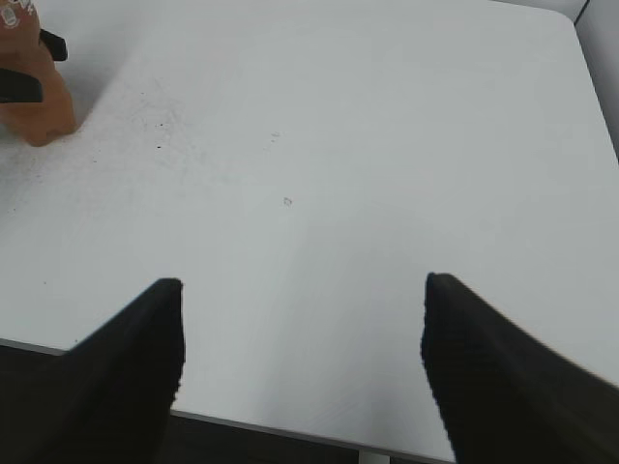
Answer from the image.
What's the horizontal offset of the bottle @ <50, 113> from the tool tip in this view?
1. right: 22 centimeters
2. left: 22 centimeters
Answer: 2
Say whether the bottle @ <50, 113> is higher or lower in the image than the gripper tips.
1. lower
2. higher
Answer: 2
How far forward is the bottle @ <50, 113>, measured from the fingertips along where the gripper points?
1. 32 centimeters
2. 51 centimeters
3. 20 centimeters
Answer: 1
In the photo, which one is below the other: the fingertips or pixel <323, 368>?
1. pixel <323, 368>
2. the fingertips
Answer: 1
